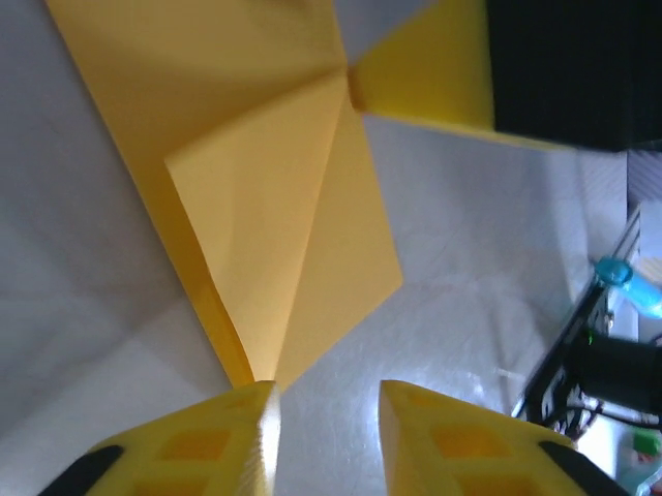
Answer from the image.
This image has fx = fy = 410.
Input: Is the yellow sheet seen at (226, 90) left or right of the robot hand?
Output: left
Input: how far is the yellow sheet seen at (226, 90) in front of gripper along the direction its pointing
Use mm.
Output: 64
